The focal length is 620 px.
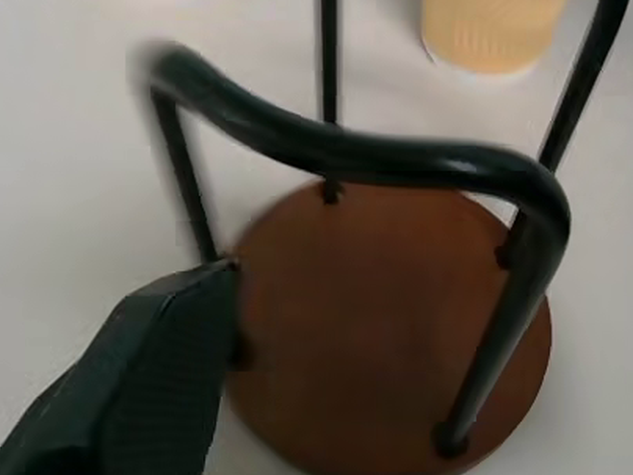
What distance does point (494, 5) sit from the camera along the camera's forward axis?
8.89 inches

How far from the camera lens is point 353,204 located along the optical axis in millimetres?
212

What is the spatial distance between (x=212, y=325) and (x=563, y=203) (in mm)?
54

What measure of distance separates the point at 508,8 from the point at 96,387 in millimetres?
212

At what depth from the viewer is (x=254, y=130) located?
0.080 m

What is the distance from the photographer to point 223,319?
99mm

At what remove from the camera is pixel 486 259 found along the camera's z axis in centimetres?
19.7

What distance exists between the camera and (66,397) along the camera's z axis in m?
0.067

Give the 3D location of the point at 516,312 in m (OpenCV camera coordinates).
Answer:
(0.037, 0.014, 0.114)

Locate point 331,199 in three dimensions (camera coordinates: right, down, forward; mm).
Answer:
(5, -13, 210)

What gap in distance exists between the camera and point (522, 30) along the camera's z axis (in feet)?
0.771

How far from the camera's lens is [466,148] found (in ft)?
0.254

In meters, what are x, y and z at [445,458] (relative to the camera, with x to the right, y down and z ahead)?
(0.035, 0.059, 0.166)

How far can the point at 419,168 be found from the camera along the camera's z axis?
0.077m
